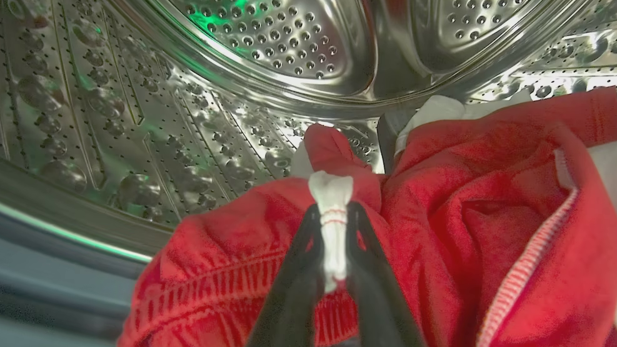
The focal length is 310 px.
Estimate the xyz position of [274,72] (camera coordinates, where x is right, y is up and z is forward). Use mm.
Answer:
(-36, 110, 330)

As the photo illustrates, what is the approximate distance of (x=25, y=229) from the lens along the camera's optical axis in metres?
0.129

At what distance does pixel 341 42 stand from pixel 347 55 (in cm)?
1.5

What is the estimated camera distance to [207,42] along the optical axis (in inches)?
12.13

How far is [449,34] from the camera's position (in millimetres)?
291

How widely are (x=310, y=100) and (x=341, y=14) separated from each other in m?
0.096

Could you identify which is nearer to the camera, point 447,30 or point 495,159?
point 495,159

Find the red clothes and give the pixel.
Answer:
(466,213)

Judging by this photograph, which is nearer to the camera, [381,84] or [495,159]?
[495,159]

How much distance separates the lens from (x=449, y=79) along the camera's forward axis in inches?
12.67

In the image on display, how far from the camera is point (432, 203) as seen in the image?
138mm

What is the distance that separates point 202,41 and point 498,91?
308 mm

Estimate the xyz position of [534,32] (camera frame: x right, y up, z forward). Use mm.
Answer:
(219, 137, 264)

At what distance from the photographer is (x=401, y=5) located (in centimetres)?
26.8

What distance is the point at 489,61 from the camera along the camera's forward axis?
0.978ft

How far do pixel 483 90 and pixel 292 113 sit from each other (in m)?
0.210

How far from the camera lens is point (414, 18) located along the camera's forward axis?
0.275 meters

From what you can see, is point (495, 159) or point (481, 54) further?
point (481, 54)
